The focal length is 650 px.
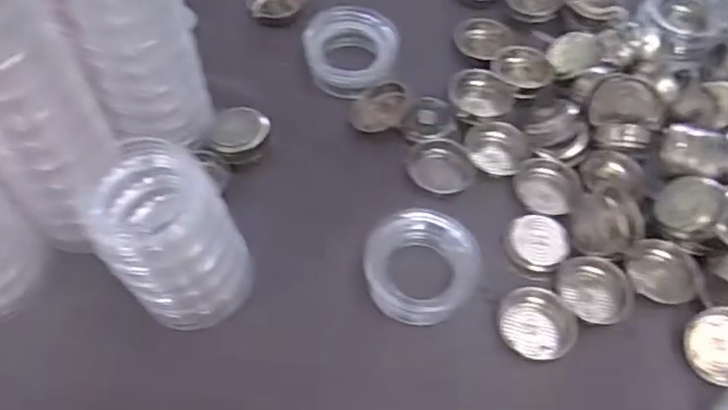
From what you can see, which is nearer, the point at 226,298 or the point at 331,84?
the point at 226,298

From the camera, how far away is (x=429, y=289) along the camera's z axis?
1.326 feet

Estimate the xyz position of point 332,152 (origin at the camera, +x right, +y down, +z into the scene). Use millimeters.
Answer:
(-22, -37, 466)

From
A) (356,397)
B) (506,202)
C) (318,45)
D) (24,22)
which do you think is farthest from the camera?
(318,45)

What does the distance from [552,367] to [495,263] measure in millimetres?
73

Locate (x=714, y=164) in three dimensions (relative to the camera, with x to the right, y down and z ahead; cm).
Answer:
(23.5, -2.7, 43.5)

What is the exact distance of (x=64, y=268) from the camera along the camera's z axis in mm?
409

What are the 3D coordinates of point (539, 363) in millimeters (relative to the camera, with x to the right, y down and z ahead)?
(107, 97, 399)

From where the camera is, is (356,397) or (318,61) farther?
(318,61)

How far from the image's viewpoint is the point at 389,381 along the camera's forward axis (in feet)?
1.279

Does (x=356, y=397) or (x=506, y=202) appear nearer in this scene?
(x=356, y=397)

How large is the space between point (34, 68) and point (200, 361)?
192mm

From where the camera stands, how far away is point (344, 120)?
48.1 centimetres

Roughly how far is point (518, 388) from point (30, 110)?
31.5 centimetres

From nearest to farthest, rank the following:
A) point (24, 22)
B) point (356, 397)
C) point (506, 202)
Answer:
point (24, 22), point (356, 397), point (506, 202)

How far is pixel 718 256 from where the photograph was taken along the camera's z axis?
16.48 inches

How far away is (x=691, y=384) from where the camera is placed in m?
0.386

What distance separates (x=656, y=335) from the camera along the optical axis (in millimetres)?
403

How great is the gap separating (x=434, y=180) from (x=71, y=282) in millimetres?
244

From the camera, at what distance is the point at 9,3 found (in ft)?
0.959

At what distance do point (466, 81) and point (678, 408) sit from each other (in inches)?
10.14

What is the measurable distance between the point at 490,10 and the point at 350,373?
1.070 ft

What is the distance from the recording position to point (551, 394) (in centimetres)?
39.4
